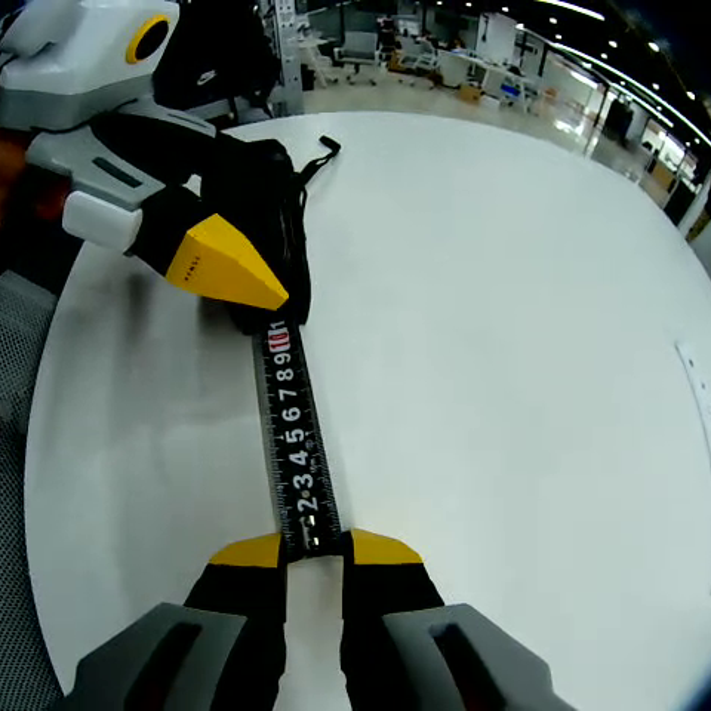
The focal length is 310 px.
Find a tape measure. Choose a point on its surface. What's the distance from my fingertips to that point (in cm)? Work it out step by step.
Where the fingertips would meet: pixel (325, 521), depth ≈ 12.5 cm
Tape measure: pixel (304, 499), depth ≈ 11.1 cm
Forward = object depth - fingertip depth = 11.1 - 12.5 = -1.4 cm
Right of the fingertips ≈ -0.8 cm
Down from the fingertips ≈ -1.6 cm
Distance = √(forward² + right² + down²) = √((-1.4)² + (-0.8)² + (-1.6)²) = 2.3 cm
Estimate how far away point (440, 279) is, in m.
0.18
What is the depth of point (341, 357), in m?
0.16
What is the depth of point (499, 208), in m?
0.21
